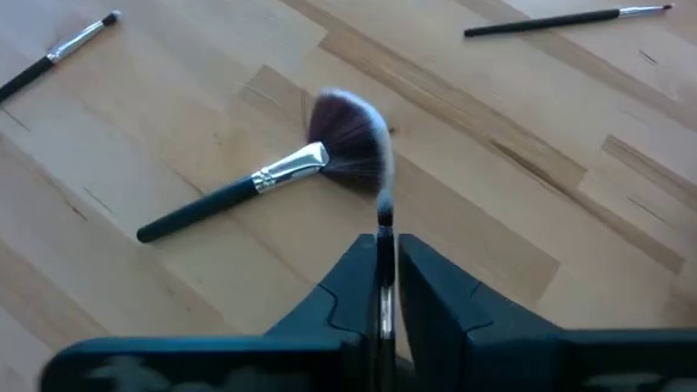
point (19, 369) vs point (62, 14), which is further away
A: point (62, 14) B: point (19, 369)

A

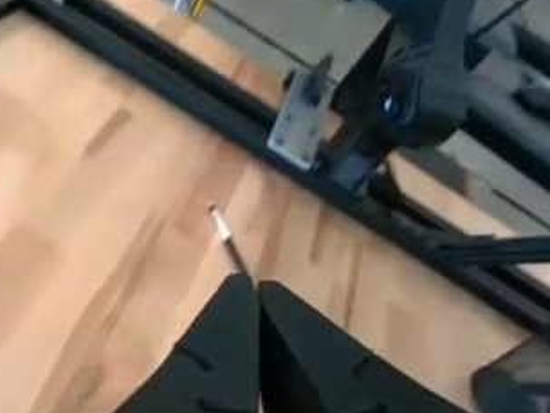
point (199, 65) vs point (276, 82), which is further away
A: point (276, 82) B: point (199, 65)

A

